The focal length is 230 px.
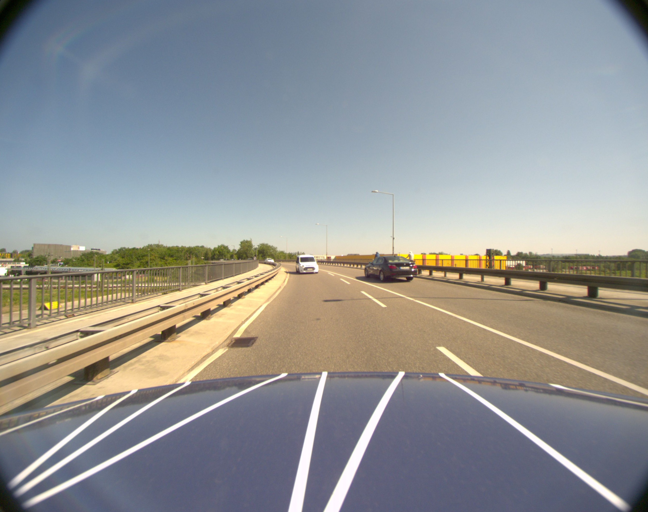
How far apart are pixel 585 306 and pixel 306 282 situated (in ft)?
39.0

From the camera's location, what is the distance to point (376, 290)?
35.5ft

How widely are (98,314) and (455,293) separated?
1173 centimetres

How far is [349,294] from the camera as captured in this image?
9844mm

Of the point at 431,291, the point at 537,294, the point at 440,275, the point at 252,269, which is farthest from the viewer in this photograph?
the point at 252,269

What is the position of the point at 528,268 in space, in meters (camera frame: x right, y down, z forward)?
(9.73, 0.46, 10.90)

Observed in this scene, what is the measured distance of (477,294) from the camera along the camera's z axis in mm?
8870

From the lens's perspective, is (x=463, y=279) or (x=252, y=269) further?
(x=252, y=269)

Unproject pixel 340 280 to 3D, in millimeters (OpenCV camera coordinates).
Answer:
(1004, 1491, 15144)

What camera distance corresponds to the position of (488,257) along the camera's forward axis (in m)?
17.3

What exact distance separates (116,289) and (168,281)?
2.19m

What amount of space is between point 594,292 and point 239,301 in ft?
33.9

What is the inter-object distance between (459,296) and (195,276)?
1111 cm

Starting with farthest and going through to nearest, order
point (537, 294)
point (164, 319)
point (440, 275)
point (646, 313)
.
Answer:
point (440, 275), point (537, 294), point (646, 313), point (164, 319)

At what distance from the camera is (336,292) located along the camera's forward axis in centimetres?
1045

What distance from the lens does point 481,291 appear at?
933 centimetres

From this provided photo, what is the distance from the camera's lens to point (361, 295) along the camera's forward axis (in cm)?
939

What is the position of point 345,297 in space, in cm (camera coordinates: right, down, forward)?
(83, 156, 926)

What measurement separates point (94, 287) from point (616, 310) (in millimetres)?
12783

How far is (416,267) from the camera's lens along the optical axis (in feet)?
34.5

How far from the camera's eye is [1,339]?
398 cm

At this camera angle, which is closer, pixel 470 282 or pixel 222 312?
pixel 222 312
